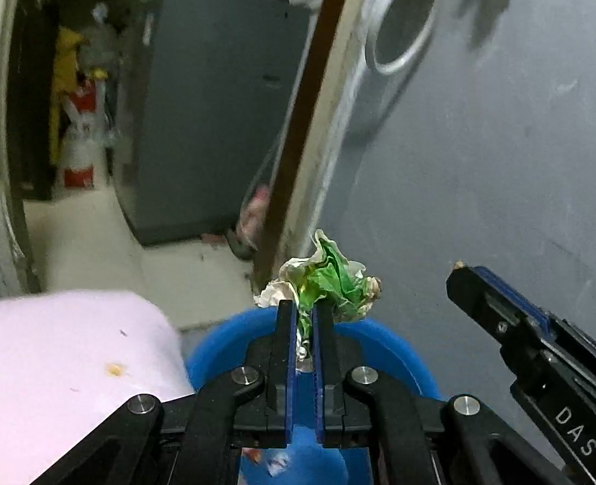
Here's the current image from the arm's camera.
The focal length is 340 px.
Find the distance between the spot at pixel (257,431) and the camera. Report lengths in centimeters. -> Roughly 6.7cm
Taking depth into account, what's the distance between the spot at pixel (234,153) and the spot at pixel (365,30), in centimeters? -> Roughly 58.7cm
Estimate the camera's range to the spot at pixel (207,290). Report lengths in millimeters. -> Roughly 995mm
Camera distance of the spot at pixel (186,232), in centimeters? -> Roughly 112.4cm
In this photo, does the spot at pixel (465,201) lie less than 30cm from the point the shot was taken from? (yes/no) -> No
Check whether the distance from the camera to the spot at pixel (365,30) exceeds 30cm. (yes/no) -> Yes
